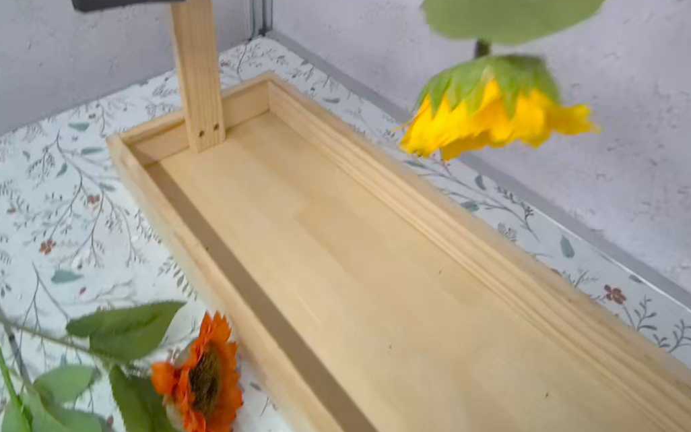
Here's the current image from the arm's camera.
<question>Measure point [340, 92] to point [302, 174], straight line. In millimeters, please. A rough figure will do.</question>
<answer>~187 millimetres</answer>
<question>How far are point [520, 430] and point [540, 102] from each other (millimeters)? A rough figure will do.</question>
<answer>I'd say 258 millimetres.</answer>
<question>I need to know which of point [302, 174] and point [340, 92] is farther from the camera.</question>
<answer>Farther: point [340, 92]</answer>
<question>How do point [520, 430] and point [681, 143] compare, which is closer to the camera?</question>
<answer>Point [520, 430] is nearer.</answer>
<question>Tell me the distance from the viewpoint to point [146, 92]. In millimeters, please. A rough figure will do.</question>
<answer>That's 638 millimetres.</answer>
